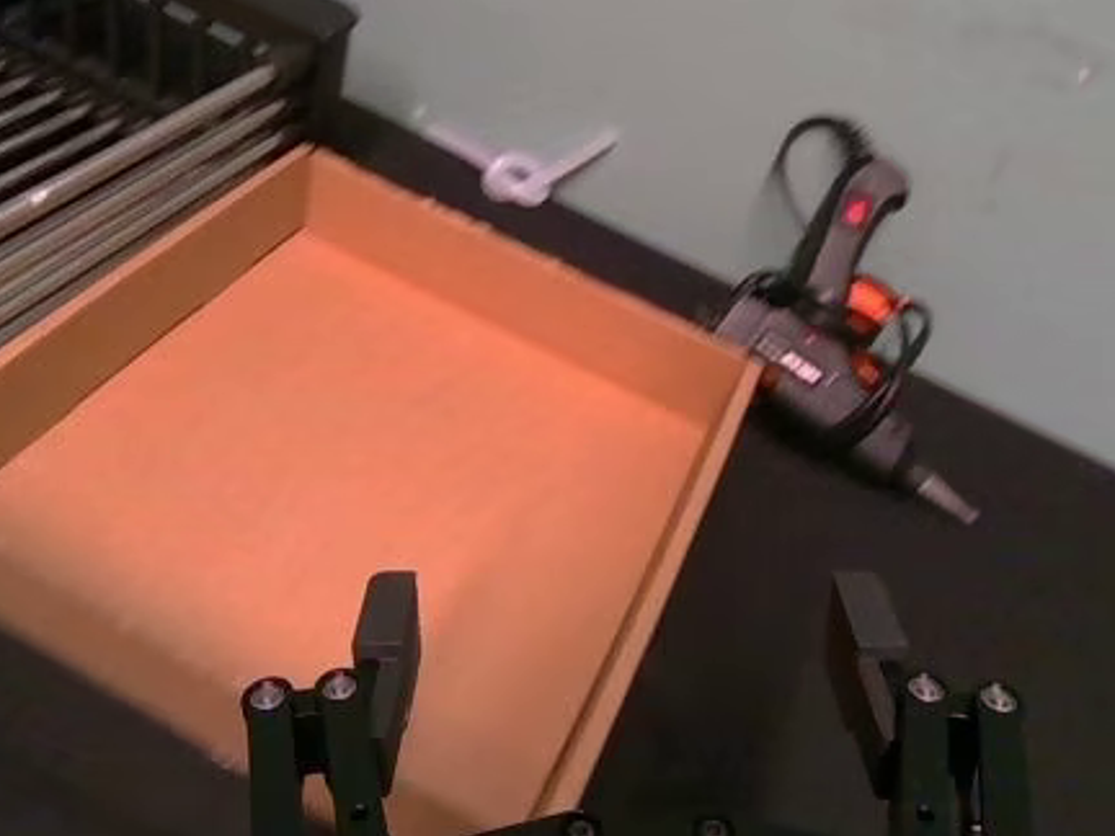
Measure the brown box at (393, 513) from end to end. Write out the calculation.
Real size ≈ 19.8 cm
Endpoints: (24, 337), (648, 635)
Size in the image = √((648 - 24)² + (635 - 337)²) = 692 px
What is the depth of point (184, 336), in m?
0.36
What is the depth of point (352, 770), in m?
0.14
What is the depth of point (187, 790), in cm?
24.9
